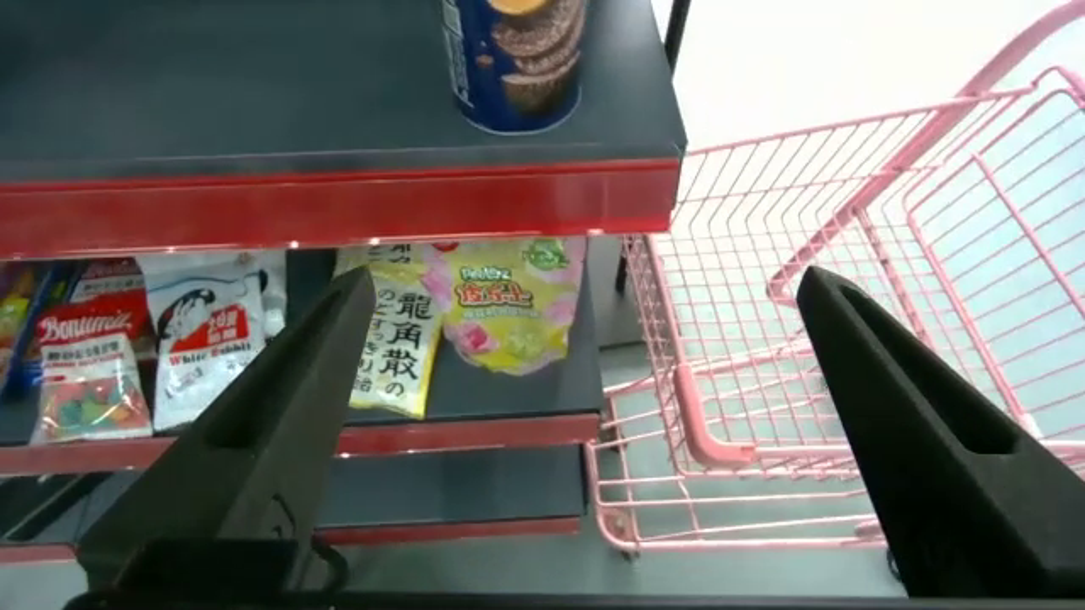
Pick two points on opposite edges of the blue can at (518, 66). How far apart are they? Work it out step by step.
Physical size ≈ 5.7 cm
Opposite edges: (450, 66), (577, 66)
Apparent size = 577 - 450 = 127 px
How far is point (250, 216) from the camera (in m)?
0.271
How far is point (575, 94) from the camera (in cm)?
26.5
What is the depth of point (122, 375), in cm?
62.9
